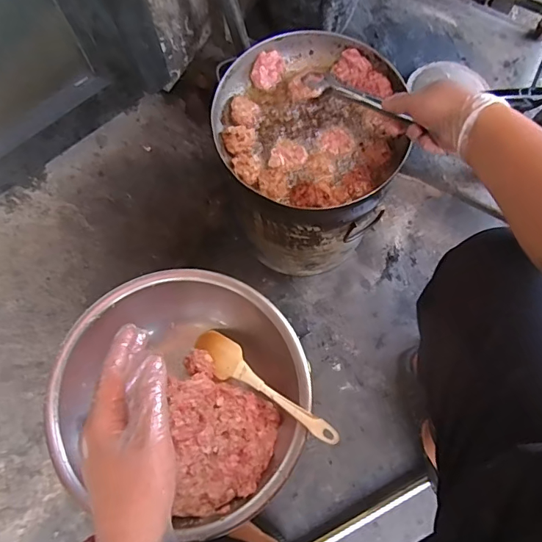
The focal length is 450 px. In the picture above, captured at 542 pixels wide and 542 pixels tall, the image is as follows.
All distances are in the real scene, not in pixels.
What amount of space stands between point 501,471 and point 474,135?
1.045 ft

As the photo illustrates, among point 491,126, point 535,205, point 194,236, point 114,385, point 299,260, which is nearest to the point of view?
point 114,385

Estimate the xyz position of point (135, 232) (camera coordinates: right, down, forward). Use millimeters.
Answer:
(-276, -79, 925)

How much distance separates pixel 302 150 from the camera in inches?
26.02

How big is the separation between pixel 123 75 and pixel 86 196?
0.252 meters

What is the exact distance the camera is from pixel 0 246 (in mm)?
841

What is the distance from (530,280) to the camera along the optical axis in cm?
40.0

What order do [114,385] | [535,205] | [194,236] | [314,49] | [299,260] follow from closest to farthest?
1. [114,385]
2. [535,205]
3. [314,49]
4. [299,260]
5. [194,236]

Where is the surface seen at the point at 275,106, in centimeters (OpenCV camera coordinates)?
(0.6, -25.1, 69.3)

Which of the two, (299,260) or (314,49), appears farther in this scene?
(299,260)

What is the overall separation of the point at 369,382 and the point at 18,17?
0.968 meters

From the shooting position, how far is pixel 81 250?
0.891 metres

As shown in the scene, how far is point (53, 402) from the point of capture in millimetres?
542

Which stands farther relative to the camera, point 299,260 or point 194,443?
point 299,260

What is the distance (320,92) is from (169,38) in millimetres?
350

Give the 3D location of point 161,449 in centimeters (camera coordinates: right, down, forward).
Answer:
(-7.5, 12.3, 31.3)

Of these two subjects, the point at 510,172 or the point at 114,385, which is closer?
the point at 114,385

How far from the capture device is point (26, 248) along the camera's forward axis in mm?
857

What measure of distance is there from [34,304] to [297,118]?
594 mm

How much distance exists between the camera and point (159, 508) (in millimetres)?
306

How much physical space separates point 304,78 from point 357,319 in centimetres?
47.8

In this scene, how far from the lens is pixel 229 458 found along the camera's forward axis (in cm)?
54.0

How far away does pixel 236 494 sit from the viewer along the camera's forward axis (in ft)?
1.734
